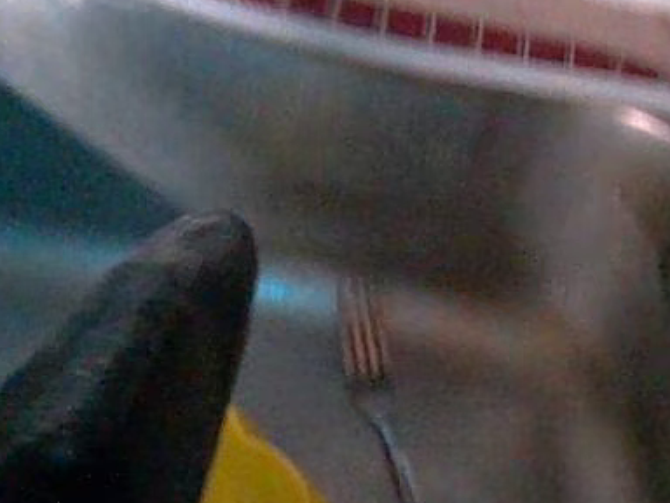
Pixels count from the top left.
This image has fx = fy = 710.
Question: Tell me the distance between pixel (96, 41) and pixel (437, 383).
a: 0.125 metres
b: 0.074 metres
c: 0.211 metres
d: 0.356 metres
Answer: c: 0.211 metres

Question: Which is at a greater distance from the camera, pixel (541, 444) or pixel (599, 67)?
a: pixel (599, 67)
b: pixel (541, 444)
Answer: b: pixel (541, 444)

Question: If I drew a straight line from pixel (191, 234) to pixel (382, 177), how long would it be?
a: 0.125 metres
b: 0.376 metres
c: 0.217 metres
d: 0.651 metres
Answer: c: 0.217 metres

